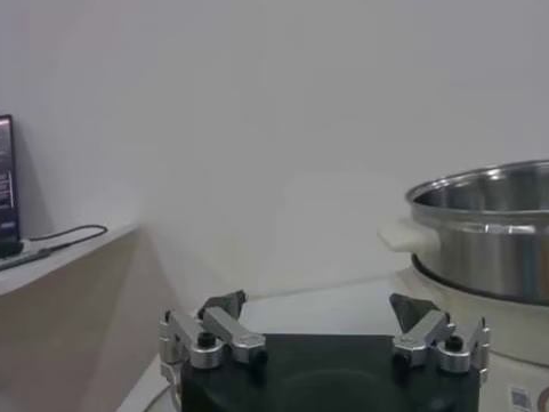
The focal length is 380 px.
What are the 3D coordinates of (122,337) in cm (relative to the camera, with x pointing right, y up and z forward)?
(-31.6, -27.4, 80.9)

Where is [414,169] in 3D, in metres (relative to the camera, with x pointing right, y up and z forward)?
(0.271, 0.070, 0.703)

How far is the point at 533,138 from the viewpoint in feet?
2.197

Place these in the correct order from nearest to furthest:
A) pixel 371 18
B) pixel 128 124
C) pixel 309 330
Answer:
pixel 309 330, pixel 371 18, pixel 128 124

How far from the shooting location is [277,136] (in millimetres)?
723

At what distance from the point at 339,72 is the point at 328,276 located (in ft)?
1.297

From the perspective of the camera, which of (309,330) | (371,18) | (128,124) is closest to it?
(309,330)

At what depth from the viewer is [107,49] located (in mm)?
736

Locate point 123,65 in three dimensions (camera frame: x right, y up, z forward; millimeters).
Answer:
(-285, 267, 737)

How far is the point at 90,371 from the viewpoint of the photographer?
0.827m

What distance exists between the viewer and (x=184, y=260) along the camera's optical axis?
774 millimetres

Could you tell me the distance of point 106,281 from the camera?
795mm

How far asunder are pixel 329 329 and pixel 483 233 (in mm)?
359

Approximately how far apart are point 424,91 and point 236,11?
0.379 meters

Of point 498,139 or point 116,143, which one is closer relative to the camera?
point 498,139

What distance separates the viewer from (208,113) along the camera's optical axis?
28.80 inches

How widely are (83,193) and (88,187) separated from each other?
15 millimetres

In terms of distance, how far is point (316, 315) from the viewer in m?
0.643

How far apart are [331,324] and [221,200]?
1.039 ft

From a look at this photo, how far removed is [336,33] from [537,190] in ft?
1.443

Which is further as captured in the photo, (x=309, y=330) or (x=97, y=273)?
(x=97, y=273)

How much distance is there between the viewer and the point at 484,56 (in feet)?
2.177

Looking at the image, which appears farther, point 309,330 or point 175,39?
point 175,39
